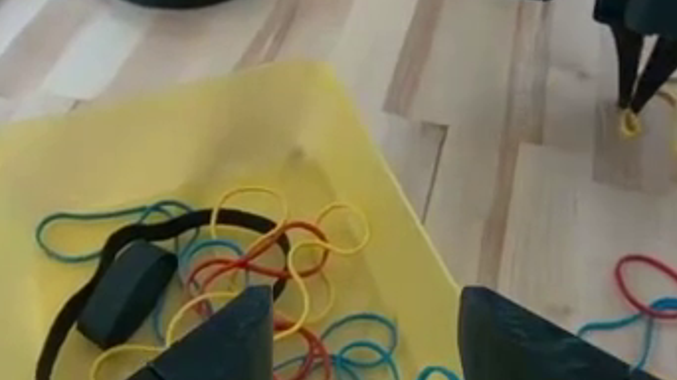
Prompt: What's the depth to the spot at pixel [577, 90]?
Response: 42.4 cm.

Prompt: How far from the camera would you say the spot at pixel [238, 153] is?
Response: Maybe 36.9 cm.

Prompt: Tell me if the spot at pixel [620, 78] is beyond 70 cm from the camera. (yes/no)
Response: no

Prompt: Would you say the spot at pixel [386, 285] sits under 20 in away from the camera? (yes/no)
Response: yes

